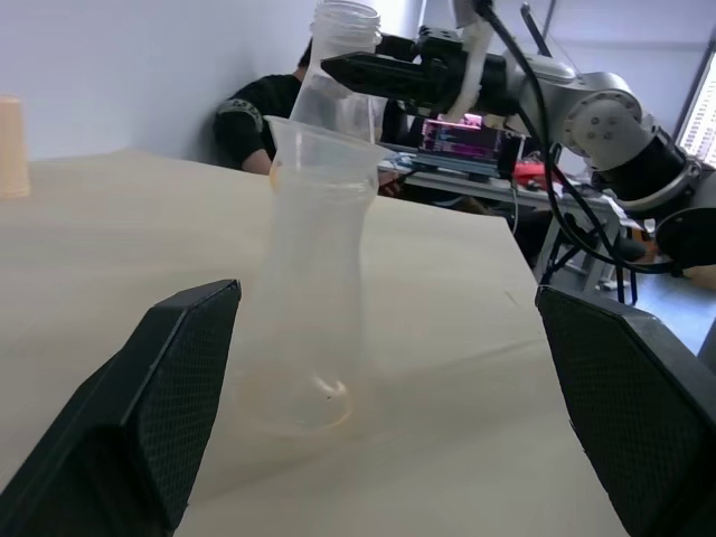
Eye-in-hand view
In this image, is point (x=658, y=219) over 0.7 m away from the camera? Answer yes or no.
No.

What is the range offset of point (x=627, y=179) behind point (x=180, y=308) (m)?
0.272 m.

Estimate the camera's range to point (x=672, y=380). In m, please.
0.062 m.

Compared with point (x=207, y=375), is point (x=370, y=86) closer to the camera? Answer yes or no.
No.

